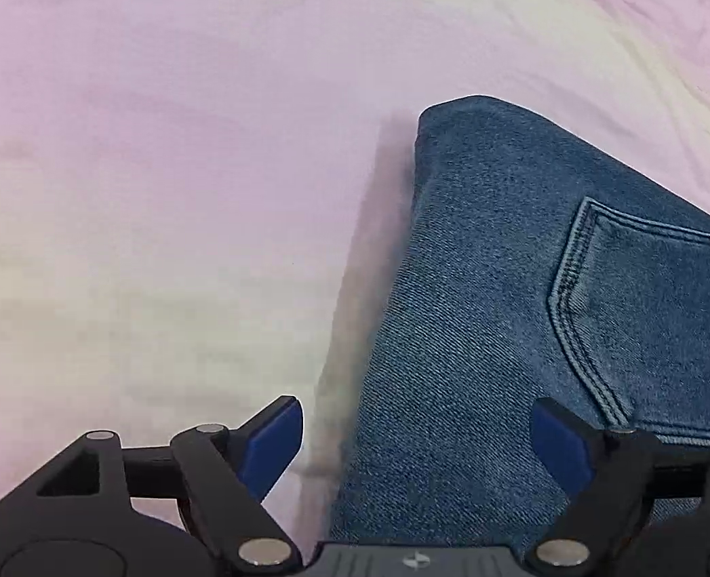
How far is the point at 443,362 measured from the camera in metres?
0.186

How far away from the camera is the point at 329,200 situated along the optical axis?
247 mm

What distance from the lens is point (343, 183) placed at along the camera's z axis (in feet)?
0.837

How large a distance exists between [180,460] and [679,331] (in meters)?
0.240

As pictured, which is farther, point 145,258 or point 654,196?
point 654,196

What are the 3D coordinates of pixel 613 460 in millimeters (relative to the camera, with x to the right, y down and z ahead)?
(48, 33, 82)

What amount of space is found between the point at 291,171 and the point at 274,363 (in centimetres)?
9.9

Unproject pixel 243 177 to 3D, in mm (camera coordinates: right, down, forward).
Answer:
(-54, -53, 236)

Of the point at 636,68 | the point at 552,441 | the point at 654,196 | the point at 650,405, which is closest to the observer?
the point at 552,441

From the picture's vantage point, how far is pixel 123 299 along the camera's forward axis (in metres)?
0.190

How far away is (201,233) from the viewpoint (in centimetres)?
21.5

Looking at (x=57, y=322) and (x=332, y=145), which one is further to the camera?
(x=332, y=145)

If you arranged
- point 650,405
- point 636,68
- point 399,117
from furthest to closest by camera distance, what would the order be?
point 636,68 > point 399,117 > point 650,405

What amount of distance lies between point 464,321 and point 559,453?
8.7 centimetres

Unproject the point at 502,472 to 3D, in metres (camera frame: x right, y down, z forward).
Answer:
(0.053, 0.069, 0.172)

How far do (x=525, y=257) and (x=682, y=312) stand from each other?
0.099 metres

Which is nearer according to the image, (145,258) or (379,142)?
(145,258)

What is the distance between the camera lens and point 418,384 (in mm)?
181

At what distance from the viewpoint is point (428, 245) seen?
8.45 inches

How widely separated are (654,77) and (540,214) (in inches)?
17.06

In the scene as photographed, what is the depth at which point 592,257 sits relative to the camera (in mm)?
222

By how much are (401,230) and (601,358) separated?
0.382ft

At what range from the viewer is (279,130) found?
255mm
